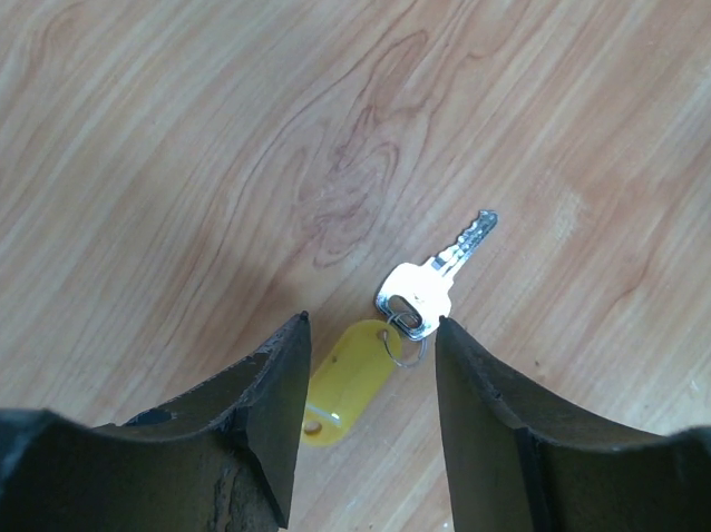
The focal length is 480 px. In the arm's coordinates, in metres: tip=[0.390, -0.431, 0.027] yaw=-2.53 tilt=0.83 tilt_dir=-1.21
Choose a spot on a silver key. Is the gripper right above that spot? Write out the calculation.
Silver key: at (434, 278)
Going straight down, the gripper lands at: (367, 321)
Offset right in the image ≈ 0.025 m
Offset up in the image ≈ 0.012 m
Image right, in the arm's axes = (cos(yaw), sin(yaw)) = (cos(-2.53), sin(-2.53)) = (-0.819, -0.574)
Image up, in the arm's axes = (-sin(yaw), cos(yaw)) = (0.574, -0.819)
Move = offset right × image right + offset up × image up = 0.025 × (-0.819, -0.574) + 0.012 × (0.574, -0.819) = (-0.014, -0.024) m
Goal = tip + move = (0.390, -0.431) + (-0.014, -0.024) = (0.376, -0.455) m
Length of the move = √((-0.014)² + (-0.024)²) = 0.028 m
Lined up (within 0.02 m)? 0.028 ≥ 0.02, so no
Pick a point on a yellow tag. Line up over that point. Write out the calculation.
Yellow tag: at (349, 382)
Going straight down, the gripper lands at: (367, 321)
Offset right in the image ≈ -0.005 m
Offset up in the image ≈ -0.021 m
Image right, in the arm's axes = (cos(yaw), sin(yaw)) = (cos(-2.53), sin(-2.53)) = (-0.819, -0.574)
Image up, in the arm's axes = (-sin(yaw), cos(yaw)) = (0.574, -0.819)
Move = offset right × image right + offset up × image up = -0.005 × (-0.819, -0.574) + (-0.021) × (0.574, -0.819) = (-0.008, 0.020) m
Goal = tip + move = (0.390, -0.431) + (-0.008, 0.020) = (0.382, -0.411) m
Length of the move = √((-0.008)² + 0.020²) = 0.022 m
Lined up before the move (within 0.02 m)? 0.022 ≥ 0.02, so no
